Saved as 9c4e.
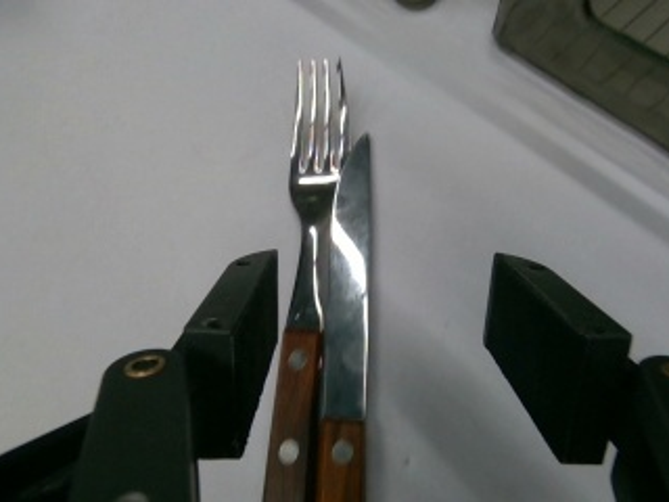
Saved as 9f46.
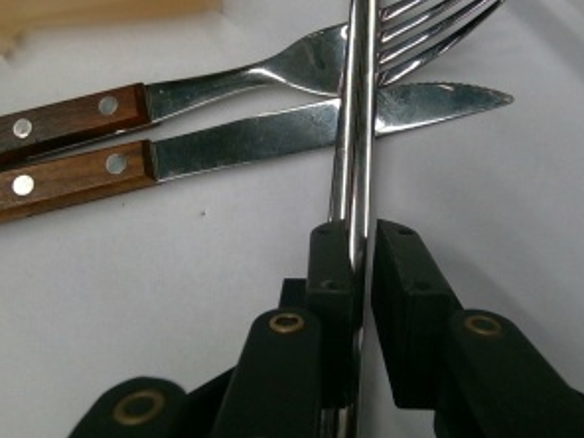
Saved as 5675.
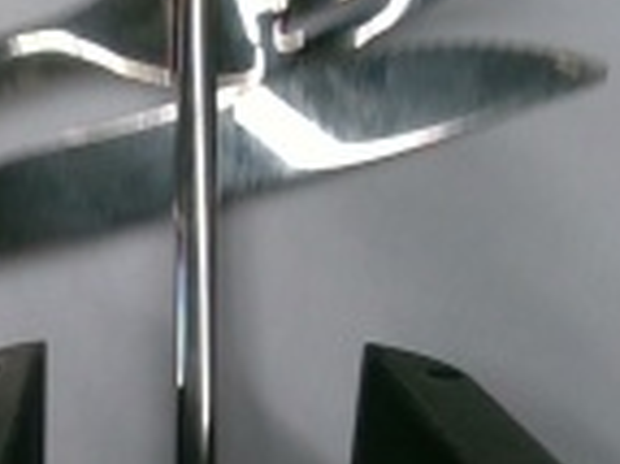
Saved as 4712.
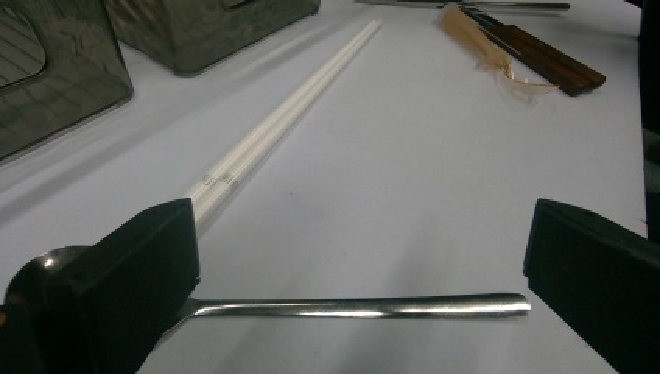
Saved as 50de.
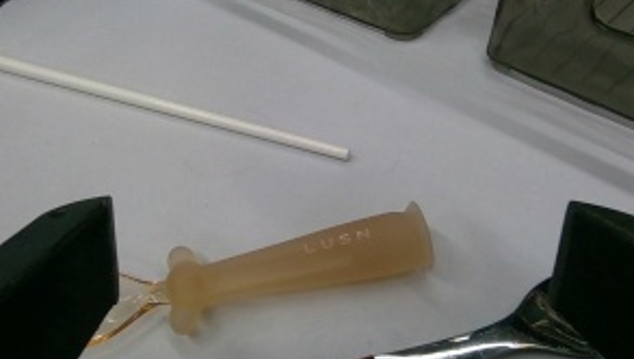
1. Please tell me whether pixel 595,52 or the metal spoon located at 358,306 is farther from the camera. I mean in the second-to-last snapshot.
pixel 595,52
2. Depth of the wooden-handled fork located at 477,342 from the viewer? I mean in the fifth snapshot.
129mm
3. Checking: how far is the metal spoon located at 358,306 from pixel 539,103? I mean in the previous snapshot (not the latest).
217mm
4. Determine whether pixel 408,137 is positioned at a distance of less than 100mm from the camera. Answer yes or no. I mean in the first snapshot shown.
no
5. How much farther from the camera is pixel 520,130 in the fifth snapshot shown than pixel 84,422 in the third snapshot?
58mm
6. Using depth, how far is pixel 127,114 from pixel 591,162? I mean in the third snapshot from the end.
64mm
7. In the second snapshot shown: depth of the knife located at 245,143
128mm
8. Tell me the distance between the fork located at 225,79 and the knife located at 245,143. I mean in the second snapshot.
21mm
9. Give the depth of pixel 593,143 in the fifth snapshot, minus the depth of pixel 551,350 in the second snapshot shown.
62mm
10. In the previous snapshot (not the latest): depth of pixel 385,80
243mm
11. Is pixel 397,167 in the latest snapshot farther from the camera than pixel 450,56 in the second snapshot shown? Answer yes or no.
yes
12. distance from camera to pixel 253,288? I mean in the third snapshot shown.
131mm
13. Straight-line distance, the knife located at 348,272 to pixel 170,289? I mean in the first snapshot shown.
66mm
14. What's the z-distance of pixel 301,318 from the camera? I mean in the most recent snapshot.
139mm
